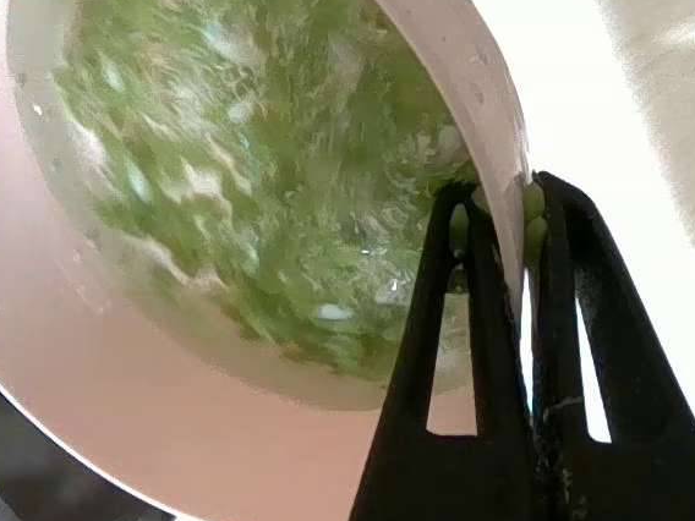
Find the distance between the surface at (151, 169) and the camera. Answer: 18.1 cm
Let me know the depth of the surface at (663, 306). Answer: 29.1 cm
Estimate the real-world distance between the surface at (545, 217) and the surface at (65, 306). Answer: 12.4 cm
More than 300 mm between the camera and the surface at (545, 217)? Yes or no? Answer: no
